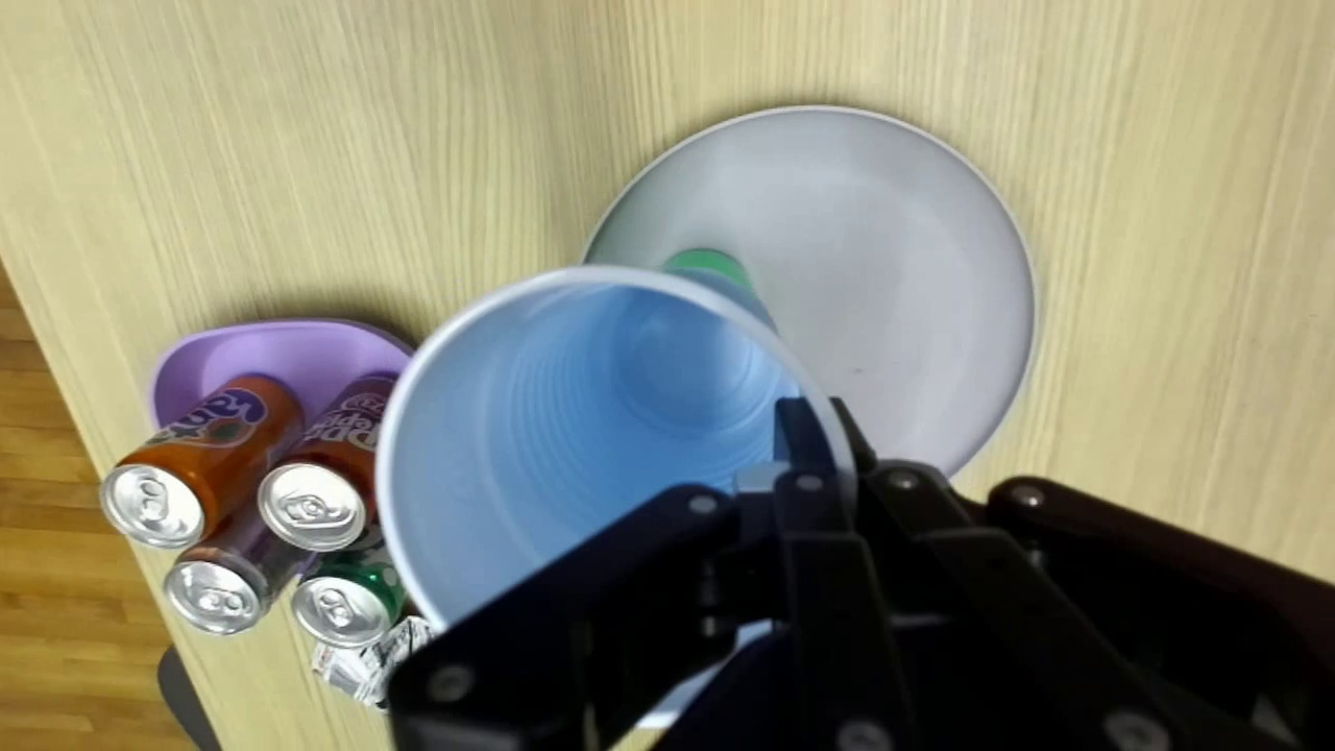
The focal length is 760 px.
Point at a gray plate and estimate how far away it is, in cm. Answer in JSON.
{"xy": [864, 225], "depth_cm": 41.7}
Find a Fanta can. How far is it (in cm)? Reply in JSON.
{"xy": [173, 488], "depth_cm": 39.0}
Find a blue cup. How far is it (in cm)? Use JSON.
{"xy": [586, 394], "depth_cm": 23.8}
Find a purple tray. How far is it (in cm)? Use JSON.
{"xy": [304, 350], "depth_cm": 46.9}
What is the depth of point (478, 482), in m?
0.185
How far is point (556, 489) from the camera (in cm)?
20.9
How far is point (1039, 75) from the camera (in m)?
0.383
